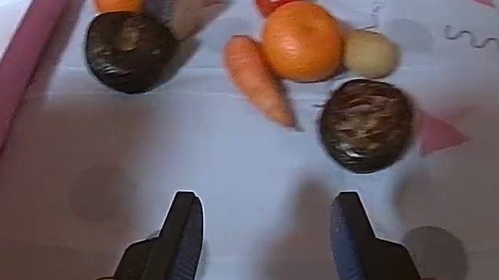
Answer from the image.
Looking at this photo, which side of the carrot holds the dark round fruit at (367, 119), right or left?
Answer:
right
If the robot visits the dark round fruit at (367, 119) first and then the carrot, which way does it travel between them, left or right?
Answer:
left
